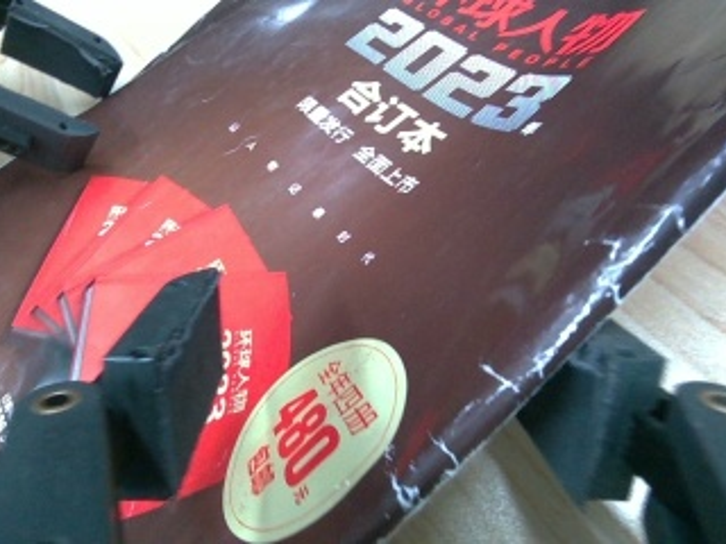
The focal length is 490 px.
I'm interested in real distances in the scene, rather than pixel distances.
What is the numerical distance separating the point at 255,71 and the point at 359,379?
0.13 meters

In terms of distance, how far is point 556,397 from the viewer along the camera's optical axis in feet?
0.26

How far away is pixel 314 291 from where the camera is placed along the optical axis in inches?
4.36

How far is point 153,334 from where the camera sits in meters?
0.07

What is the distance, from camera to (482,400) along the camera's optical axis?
76 mm

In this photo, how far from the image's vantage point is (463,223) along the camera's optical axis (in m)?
0.10

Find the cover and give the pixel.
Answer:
(427, 205)

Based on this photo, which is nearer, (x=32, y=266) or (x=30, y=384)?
(x=30, y=384)

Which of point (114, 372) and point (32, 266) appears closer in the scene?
point (114, 372)

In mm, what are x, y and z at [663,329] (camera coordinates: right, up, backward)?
(66, -13, -115)

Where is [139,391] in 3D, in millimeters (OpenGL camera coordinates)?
(-30, -16, -64)

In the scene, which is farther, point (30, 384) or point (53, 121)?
point (53, 121)

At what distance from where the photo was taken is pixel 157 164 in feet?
0.56

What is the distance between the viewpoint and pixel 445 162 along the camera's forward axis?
11.6 centimetres

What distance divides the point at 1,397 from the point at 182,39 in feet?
0.51

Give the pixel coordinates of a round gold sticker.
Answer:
(314,438)

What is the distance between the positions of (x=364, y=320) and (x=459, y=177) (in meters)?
0.04

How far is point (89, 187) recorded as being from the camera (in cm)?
17.5

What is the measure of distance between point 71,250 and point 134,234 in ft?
0.09
